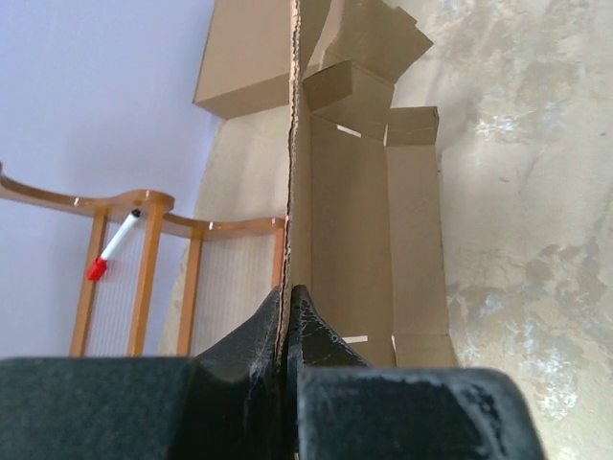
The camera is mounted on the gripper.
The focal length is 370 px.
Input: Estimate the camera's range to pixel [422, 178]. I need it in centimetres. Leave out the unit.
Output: 34.1
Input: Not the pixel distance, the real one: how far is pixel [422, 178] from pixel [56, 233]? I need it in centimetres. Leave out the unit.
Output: 42.1
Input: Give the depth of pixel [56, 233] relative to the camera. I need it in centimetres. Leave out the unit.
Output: 44.0
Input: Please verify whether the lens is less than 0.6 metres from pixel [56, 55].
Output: Yes
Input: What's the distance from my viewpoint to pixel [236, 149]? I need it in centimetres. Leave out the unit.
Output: 56.1
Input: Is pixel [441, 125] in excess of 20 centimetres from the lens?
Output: Yes
